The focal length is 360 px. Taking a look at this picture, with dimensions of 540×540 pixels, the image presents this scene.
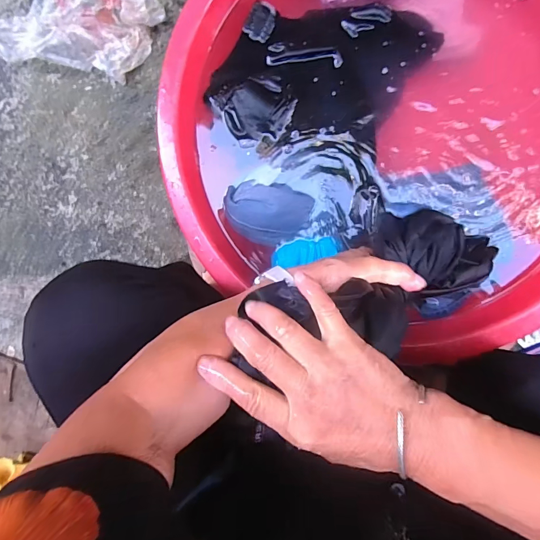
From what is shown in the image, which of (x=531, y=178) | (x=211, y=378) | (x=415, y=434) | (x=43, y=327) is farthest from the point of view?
(x=531, y=178)

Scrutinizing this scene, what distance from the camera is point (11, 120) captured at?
0.73m

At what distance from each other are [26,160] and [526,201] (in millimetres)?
905

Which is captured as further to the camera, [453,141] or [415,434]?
[453,141]

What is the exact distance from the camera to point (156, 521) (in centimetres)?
18.6

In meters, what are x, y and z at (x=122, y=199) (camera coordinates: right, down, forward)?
(-0.295, -0.143, 0.725)

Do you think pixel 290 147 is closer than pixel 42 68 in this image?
Yes

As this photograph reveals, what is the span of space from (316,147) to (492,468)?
0.45m

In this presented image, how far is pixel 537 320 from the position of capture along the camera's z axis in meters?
0.48

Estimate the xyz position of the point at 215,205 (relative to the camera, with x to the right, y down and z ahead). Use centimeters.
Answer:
(-8.8, -10.6, 58.5)

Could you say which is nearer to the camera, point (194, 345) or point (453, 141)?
point (194, 345)

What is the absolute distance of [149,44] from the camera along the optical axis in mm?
678

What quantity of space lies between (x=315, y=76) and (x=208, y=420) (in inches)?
19.29

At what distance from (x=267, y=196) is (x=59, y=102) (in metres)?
0.51

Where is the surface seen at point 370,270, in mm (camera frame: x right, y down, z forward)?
(100, -1, 360)

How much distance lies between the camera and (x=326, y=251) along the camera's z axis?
1.847ft

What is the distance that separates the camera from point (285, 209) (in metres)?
0.55

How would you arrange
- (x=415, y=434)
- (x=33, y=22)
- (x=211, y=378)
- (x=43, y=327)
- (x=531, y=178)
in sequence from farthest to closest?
(x=33, y=22), (x=531, y=178), (x=43, y=327), (x=211, y=378), (x=415, y=434)

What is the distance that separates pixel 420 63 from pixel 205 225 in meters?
0.40

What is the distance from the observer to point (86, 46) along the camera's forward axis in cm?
67.4

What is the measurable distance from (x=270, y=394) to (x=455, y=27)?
59.1 centimetres

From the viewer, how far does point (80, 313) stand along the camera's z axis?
34.4 cm

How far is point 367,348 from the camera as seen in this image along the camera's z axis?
27.0 cm
